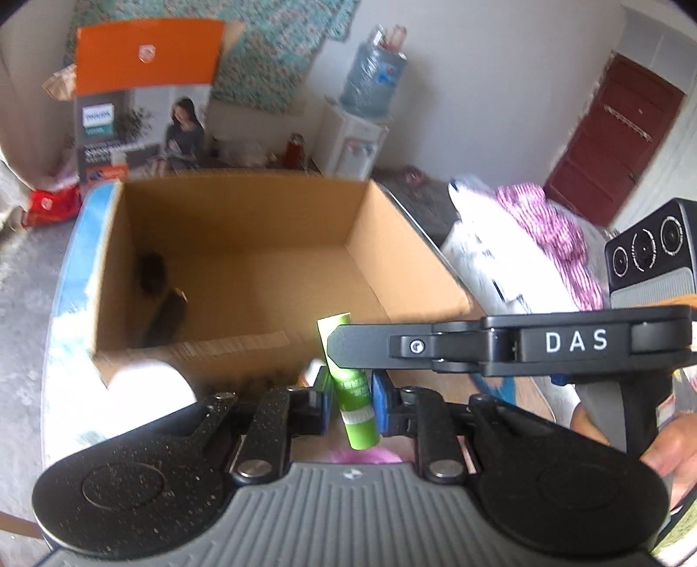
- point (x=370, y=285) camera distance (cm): 45
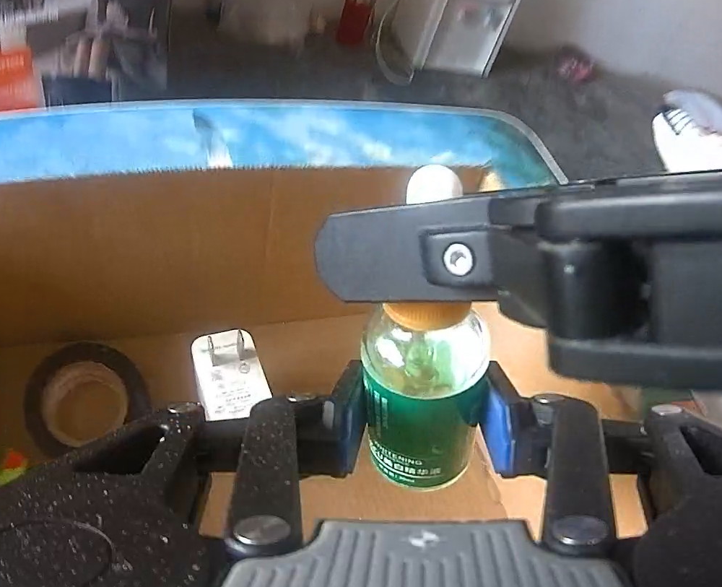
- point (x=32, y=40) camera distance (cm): 74
